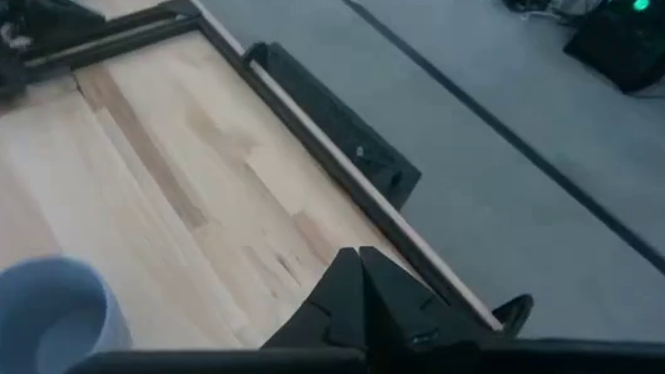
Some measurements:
* **range to pixel 83,25:** 66.4 cm
* **pixel 552,272 to pixel 136,215 straight line:** 155.7 cm
* **distance between pixel 83,25 and pixel 187,0:** 20.6 cm
* **distance from camera to pixel 562,141:** 200.2 cm
* **depth reading for pixel 136,215:** 54.3 cm
* **range pixel 265,277 to pixel 562,141:** 192.0 cm
* **which farther pixel 123,78 or pixel 187,0:** pixel 187,0
* **pixel 552,272 range from camera:** 159.4 cm
